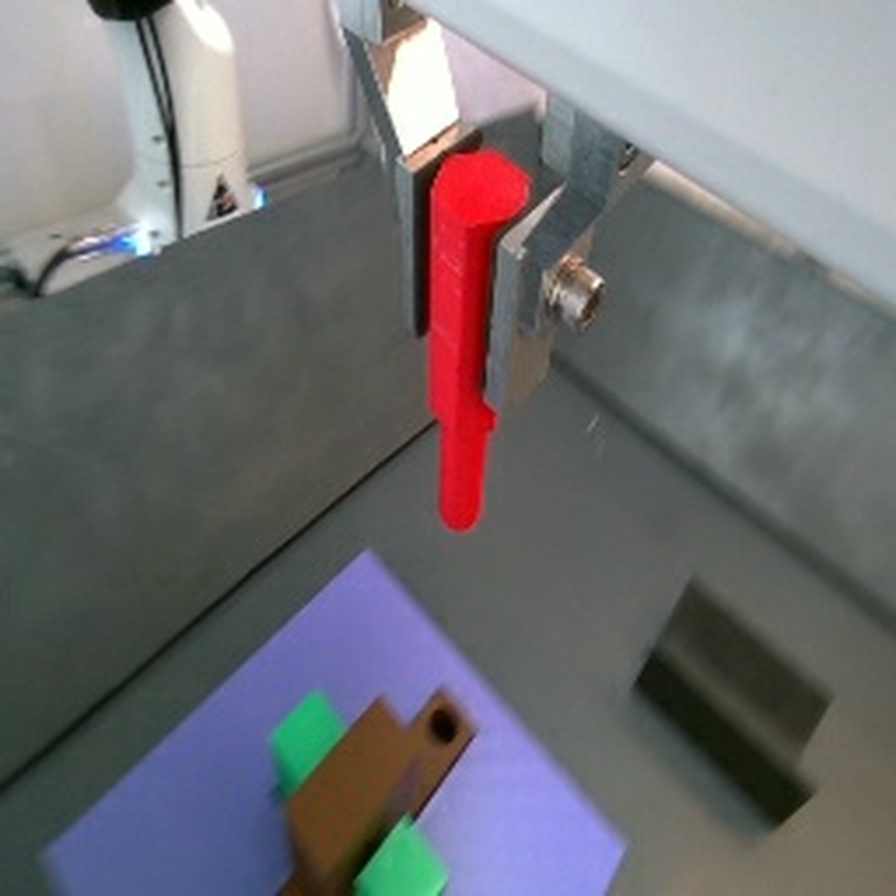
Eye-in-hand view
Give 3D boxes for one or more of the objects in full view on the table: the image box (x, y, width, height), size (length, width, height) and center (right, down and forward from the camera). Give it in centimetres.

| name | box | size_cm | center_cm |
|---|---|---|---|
| black block | [637, 581, 193, 241] | [11.9, 8.8, 4.9] | [22.2, 14.3, 42.7] |

